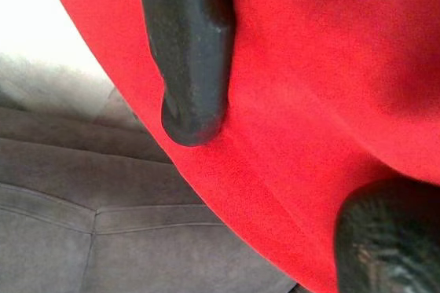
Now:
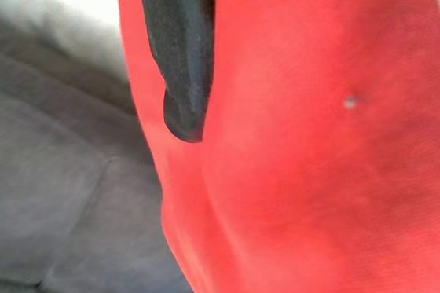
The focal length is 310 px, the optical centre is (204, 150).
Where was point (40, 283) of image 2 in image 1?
out of view
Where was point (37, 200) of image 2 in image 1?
[28, 281]
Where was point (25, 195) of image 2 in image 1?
[13, 280]
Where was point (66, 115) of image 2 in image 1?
[34, 178]
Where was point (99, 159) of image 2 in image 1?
[84, 215]
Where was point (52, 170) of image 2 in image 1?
[35, 244]
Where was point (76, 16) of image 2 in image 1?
[20, 63]
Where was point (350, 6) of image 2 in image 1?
out of view
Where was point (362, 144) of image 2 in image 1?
out of view
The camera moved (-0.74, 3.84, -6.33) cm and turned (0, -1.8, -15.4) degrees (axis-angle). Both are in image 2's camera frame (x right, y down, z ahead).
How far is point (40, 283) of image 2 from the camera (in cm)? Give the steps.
Match in image 1: out of view, so can't triangulate
Estimated depth ≈ 82.7 cm
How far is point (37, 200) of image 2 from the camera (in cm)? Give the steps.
Match in image 1: (28, 281)
Lens distortion: small
Without the rotation = (28, 281) rotated by (0, 1.8, 15.4) degrees = (13, 229)
Disparity in y = 229 - 200 = 29 px
Pixels from centre = 229 - 150 = 79 px
Depth = (focal length · move down - pixels from centre · move ahead) / disparity = (310 · 3.84 - 79 · (-6.33)) / 29 = (1190.4 - (-500.07)) / 29 = 1690.47 / 29 = 58.3 cm
